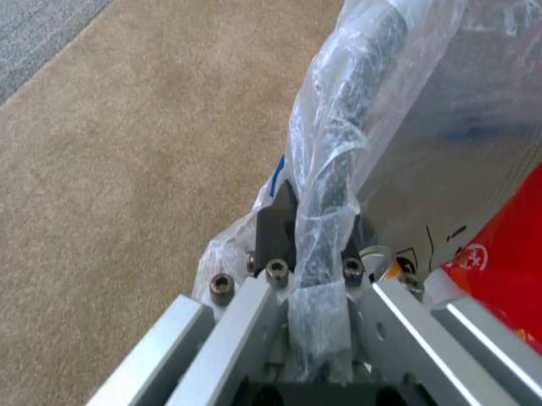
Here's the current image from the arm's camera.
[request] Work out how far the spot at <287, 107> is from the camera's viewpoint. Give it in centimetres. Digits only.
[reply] 52
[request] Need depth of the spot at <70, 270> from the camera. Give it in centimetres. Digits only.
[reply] 33
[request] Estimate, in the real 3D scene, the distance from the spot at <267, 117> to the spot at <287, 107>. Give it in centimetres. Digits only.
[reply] 5
